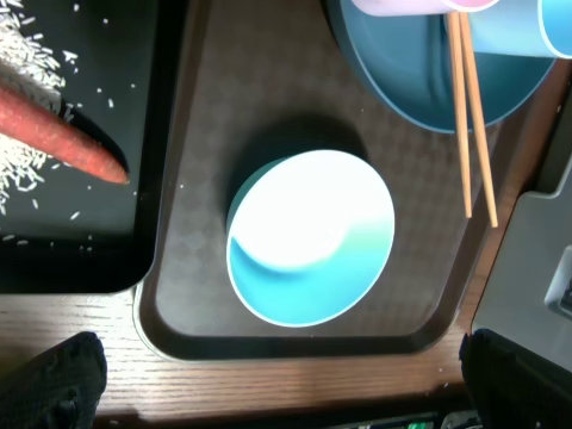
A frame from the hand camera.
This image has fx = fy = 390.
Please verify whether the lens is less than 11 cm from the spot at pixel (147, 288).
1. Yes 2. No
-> 2
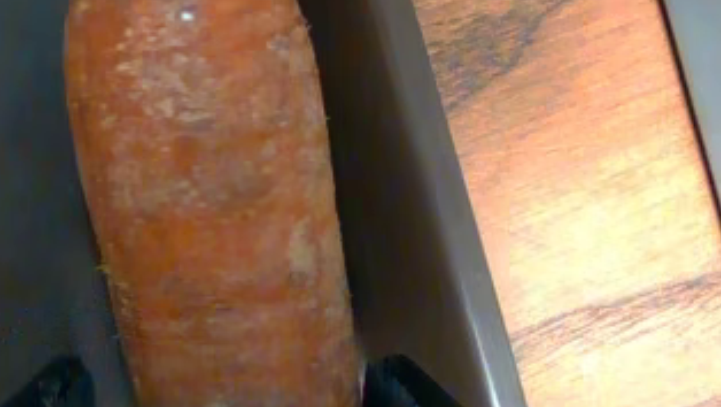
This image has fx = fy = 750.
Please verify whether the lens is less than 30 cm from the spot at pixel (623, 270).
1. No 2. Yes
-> 2
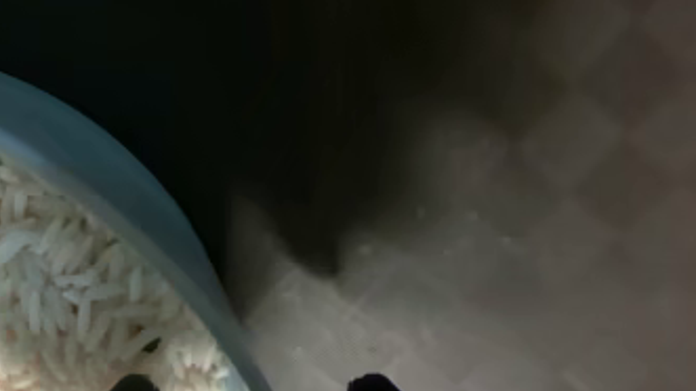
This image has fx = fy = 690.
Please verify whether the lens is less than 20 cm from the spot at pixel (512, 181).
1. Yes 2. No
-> 1
